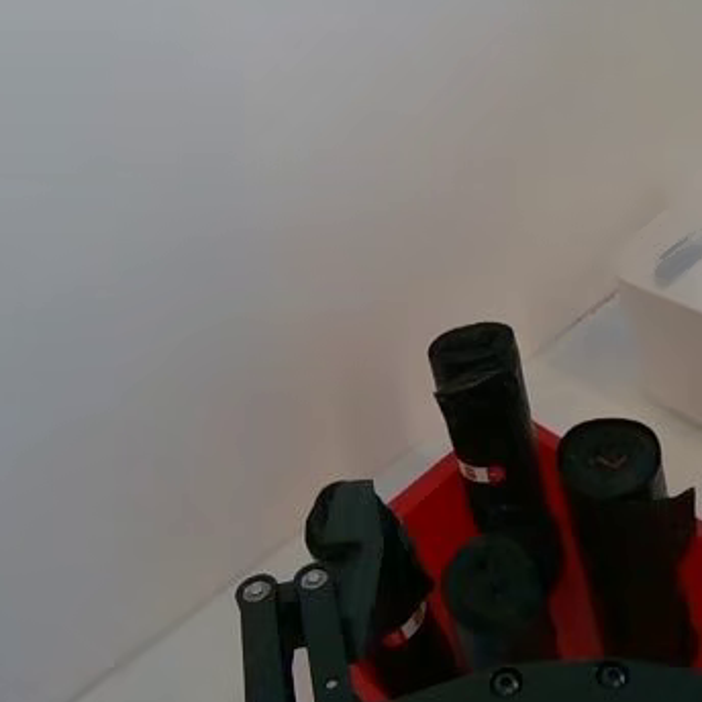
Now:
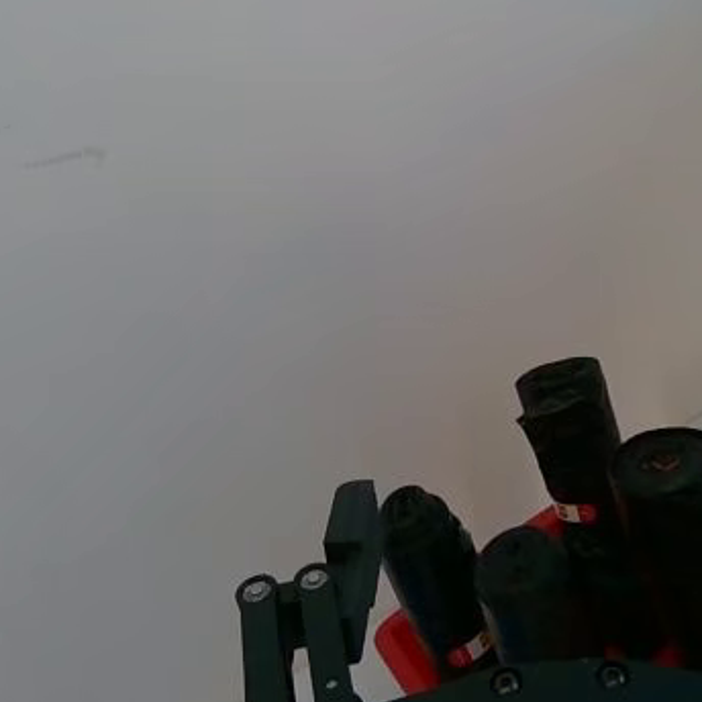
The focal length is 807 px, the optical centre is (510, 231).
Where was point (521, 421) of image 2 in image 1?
[438, 396]
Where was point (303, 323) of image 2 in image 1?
[175, 281]
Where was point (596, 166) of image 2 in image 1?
[483, 99]
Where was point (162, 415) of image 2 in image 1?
[12, 396]
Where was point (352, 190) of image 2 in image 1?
[230, 132]
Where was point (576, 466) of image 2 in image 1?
[487, 431]
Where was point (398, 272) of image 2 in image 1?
[280, 219]
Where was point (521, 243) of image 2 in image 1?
[406, 182]
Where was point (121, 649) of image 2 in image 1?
out of view
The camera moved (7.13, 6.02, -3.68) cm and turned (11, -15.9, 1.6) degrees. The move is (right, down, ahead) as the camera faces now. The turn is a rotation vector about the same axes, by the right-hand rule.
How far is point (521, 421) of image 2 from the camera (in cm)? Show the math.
Match in image 1: (438, 396)
Lens distortion: small
Corrected for the turn = (438, 396) rotated by (-11, 15.9, -1.6) degrees = (675, 570)
Parallax in x = 675 − 521 = 154 px
Pixels from centre = 675 − 510 = 165 px
Depth = (focal length × move right − pixels from centre × move ahead) ÷ parallax = (807 × 7.13 − 165 × (-3.68)) ÷ 154 = (5753.91 − (-607.2)) ÷ 154 = 6361.11 ÷ 154 = 41.3 cm
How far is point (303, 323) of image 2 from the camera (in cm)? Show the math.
Match in image 1: (175, 281)
Lens distortion: small
Corrected for the turn = (175, 281) rotated by (-11, 15.9, -1.6) degrees = (414, 438)
Parallax in y = 438 − 323 = 115 px
Pixels from centre = 438 − 231 = 207 px
Depth = (focal length × move down − pixels from centre × move ahead) ÷ parallax = (807 × 6.02 − 207 × (-3.68)) ÷ 115 = (4858.14 − (-761.76)) ÷ 115 = 5619.9 ÷ 115 = 48.9 cm
